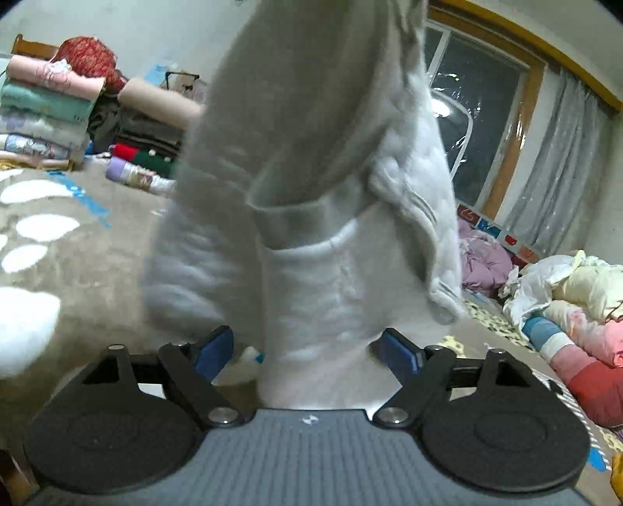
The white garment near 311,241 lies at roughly 10.2 cm from the camera.
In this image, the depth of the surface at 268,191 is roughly 10.0 cm.
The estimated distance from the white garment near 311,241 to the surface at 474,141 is 200.2 cm.
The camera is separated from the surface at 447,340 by 43.6 cm.
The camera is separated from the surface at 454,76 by 153.4 cm.
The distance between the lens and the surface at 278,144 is 10.0 cm.
